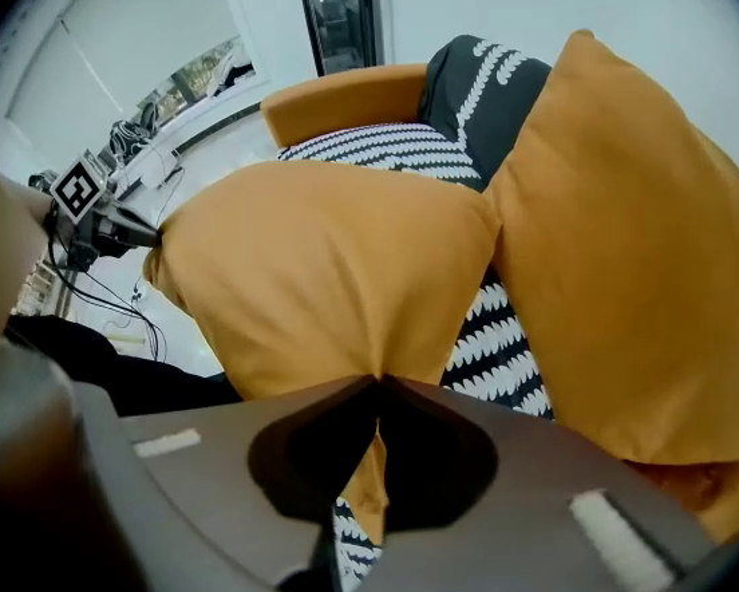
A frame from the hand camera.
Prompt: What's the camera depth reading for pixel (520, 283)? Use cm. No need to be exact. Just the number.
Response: 27

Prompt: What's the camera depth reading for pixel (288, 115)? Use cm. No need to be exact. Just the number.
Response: 46

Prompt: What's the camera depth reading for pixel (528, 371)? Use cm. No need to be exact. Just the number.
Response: 27

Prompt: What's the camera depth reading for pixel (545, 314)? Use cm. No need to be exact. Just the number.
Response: 23

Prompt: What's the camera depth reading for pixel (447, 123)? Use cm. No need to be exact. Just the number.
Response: 46

